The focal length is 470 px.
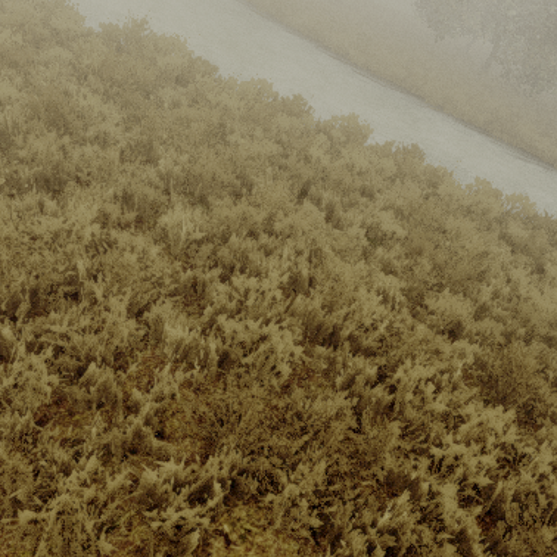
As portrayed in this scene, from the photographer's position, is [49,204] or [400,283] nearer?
[49,204]

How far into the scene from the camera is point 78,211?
4452mm

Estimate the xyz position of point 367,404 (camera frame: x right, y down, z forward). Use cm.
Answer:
(82, 113, 415)

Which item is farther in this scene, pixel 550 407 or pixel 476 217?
pixel 476 217

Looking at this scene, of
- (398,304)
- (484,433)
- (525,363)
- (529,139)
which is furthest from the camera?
(529,139)

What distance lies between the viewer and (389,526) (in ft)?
10.6

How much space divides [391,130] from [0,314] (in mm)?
10841

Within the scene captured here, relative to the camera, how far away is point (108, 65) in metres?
7.36

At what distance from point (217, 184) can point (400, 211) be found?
10.0 feet

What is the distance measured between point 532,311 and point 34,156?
5997 millimetres

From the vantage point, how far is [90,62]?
24.2 ft

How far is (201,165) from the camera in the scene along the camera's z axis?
6.11 meters

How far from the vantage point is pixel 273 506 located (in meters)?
3.07

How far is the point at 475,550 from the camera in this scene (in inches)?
128

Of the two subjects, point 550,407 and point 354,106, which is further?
point 354,106

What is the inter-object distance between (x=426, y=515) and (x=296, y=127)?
6930mm

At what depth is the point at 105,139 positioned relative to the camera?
6.50 meters

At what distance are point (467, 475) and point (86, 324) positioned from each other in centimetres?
315

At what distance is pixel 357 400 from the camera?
12.9 ft

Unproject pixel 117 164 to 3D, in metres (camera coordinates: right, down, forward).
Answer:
(-1.67, -1.22, 5.36)

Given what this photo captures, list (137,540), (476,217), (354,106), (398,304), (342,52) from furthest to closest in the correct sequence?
1. (342,52)
2. (354,106)
3. (476,217)
4. (398,304)
5. (137,540)

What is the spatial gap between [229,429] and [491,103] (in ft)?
61.4

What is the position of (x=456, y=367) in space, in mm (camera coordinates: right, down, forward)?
(1849, 922, 4656)
